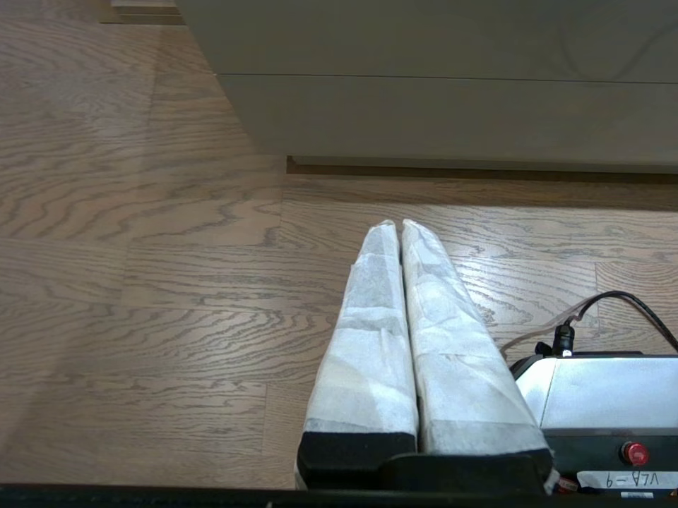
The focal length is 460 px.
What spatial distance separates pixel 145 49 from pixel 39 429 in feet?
2.697

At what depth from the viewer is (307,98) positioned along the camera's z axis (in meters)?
0.669

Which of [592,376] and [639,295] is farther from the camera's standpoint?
[639,295]

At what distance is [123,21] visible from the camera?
42.56 inches

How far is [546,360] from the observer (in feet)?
2.004

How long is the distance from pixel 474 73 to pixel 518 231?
41.2cm

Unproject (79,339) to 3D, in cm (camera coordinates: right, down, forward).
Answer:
(-50.6, 16.7, 91.3)

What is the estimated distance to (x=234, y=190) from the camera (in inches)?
37.96

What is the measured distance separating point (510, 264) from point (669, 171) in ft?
1.167

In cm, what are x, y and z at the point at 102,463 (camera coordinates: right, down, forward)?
(-43.6, 38.8, 85.6)

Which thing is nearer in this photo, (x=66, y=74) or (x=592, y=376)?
(x=592, y=376)

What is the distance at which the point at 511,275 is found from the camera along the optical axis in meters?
0.887

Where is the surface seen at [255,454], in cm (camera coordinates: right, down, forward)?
(-15.2, 36.6, 84.1)

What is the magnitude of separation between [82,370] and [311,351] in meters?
0.445

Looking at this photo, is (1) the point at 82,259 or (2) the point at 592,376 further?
(1) the point at 82,259

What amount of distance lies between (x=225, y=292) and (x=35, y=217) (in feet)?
1.444

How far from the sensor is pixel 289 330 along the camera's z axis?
890 mm

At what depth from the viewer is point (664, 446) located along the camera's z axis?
0.573 meters

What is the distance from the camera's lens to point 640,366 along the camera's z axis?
59.9 cm

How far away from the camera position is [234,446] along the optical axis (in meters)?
0.846

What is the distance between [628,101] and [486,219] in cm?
34.6
